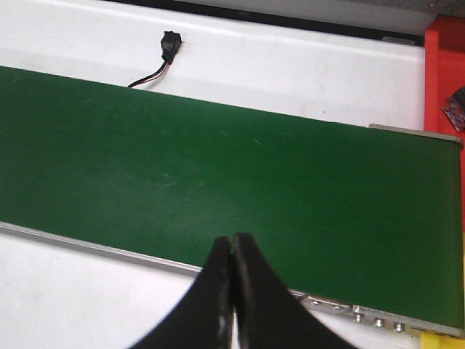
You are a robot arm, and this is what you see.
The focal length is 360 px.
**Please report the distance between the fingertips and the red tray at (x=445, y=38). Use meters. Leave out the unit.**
0.425

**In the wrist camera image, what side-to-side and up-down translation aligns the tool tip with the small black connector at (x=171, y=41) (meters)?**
left: 0.077, up: 0.059

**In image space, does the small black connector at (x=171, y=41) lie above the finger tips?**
yes

